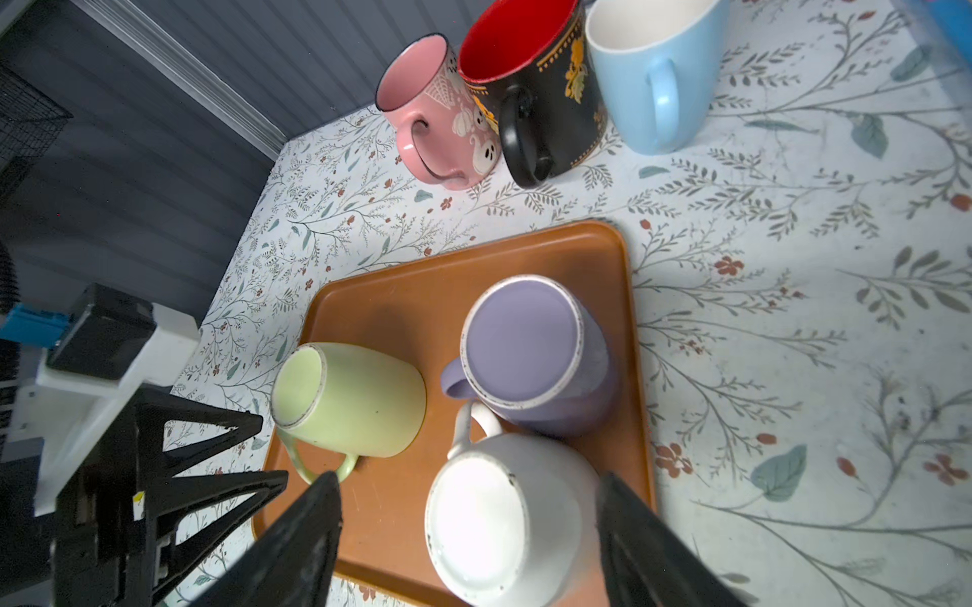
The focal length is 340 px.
<question>Counting pixel rows from the top of the image, which of the white mug seen at (x=511, y=519) or the purple mug seen at (x=534, y=365) has the higher row index?</question>
<answer>the white mug</answer>
<question>Treated as a south-up map, would the purple mug seen at (x=534, y=365) lie to the north of the white mug seen at (x=511, y=519)?</question>
<answer>no</answer>
